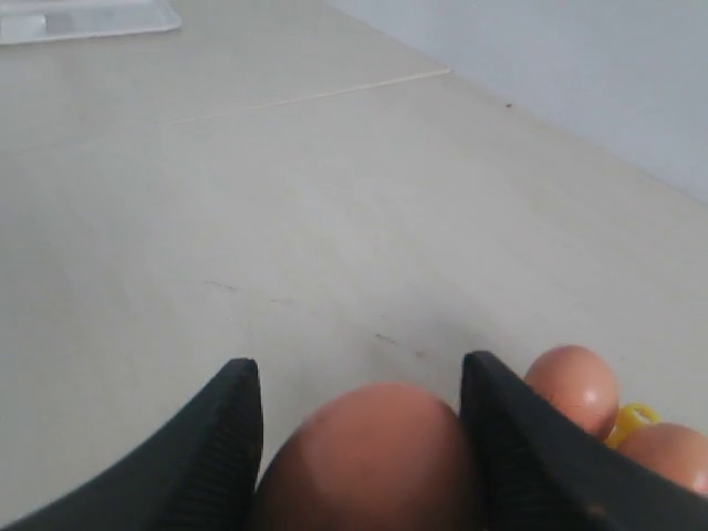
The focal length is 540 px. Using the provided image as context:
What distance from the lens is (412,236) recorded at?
43.9cm

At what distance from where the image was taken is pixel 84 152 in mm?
510

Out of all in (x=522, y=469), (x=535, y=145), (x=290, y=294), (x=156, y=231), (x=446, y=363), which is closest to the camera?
(x=522, y=469)

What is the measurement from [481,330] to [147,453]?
0.997 ft

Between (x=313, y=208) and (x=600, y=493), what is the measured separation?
0.40 m

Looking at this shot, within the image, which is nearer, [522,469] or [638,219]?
[522,469]

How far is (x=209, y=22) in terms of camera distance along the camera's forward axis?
842 millimetres

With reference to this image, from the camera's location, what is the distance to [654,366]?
345mm

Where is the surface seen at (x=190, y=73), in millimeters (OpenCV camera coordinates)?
(-200, -209, 678)

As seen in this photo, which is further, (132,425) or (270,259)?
(270,259)

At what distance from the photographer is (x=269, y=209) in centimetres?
45.6

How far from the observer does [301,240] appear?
0.42 meters

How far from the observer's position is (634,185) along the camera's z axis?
0.52 m

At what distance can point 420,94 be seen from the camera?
2.191ft

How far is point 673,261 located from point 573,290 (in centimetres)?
9.9

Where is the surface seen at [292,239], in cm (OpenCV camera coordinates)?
(-4.7, -0.3, 42.5)

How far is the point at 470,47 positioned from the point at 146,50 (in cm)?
42.4

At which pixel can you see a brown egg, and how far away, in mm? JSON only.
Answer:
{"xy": [372, 466], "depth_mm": 95}
